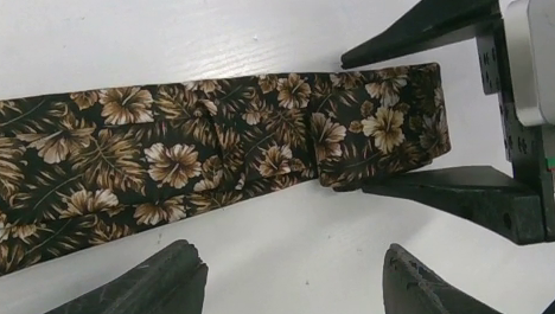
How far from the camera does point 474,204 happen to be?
242mm

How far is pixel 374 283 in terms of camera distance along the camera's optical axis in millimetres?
316

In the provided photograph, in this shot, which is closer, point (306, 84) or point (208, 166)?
point (208, 166)

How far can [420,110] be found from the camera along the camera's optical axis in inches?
11.62

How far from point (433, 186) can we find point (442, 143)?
0.053m

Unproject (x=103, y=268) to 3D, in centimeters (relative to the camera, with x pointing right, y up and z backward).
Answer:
(-7.6, -4.9, -22.8)

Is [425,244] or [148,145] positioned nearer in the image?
[148,145]

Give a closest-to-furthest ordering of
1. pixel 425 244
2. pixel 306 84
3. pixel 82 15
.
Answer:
pixel 82 15 → pixel 306 84 → pixel 425 244

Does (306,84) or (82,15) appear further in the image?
(306,84)

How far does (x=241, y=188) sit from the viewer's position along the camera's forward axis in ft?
0.874

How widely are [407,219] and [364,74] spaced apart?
0.110 metres

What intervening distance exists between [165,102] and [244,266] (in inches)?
3.61

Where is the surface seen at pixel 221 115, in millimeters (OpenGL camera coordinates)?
(-27, 20, -258)

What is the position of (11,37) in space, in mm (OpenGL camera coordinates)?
(-110, 49, -223)

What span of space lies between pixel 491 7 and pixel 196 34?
5.66 inches

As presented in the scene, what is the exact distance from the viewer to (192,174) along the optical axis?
247 millimetres

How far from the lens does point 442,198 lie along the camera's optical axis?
0.850 ft

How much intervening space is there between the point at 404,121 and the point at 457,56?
140 millimetres

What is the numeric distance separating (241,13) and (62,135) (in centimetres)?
12.2

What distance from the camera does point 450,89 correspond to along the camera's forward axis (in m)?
0.386

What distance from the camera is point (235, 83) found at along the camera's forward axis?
275 mm

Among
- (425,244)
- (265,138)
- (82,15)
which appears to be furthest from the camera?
(425,244)

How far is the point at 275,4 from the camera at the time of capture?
1.000 ft
